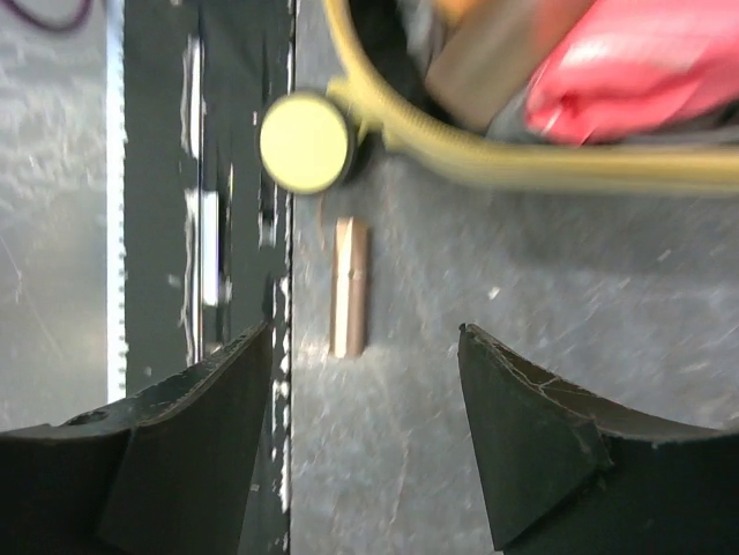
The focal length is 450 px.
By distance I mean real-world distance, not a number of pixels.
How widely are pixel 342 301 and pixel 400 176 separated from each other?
8.3 centimetres

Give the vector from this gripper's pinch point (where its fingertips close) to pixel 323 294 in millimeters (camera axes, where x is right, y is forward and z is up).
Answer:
(-27, 134, 7)

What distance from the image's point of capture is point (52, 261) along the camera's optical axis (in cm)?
30.6

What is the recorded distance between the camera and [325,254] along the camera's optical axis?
0.925 feet

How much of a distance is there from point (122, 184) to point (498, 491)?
295 millimetres

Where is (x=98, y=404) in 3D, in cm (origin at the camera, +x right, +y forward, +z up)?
(-18.4, 30.4, -8.5)

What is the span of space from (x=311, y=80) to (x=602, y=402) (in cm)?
25.7

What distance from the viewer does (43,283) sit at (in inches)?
12.09

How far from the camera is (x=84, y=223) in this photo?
301mm

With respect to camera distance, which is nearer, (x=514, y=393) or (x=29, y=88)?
(x=514, y=393)

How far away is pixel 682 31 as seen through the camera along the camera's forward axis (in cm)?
14.8

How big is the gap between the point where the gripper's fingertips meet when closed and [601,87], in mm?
124

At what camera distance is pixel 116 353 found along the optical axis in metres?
0.301

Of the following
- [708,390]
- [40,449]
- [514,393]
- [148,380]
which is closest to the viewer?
[40,449]

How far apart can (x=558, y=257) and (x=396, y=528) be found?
0.194 meters

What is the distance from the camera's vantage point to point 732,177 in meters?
0.144

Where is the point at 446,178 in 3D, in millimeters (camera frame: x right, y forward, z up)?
(46, 270, 60)

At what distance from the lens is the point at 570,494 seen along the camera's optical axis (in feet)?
0.221

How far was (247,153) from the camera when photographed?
0.287 metres

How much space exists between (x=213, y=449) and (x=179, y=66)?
27.6cm

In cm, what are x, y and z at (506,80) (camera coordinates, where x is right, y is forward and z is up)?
(5.6, 18.4, 8.2)

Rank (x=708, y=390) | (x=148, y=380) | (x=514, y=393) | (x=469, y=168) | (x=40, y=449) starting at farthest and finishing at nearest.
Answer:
(x=148, y=380), (x=708, y=390), (x=469, y=168), (x=514, y=393), (x=40, y=449)

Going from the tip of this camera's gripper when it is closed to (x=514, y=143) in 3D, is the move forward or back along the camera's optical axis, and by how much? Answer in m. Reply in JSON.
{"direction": "forward", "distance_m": 0.041}

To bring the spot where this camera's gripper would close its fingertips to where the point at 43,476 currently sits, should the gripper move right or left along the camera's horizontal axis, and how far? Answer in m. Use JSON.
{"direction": "left", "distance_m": 0.034}

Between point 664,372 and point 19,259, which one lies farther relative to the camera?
point 19,259

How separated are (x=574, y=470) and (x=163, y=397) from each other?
7.3 centimetres

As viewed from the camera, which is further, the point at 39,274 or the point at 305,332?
the point at 39,274
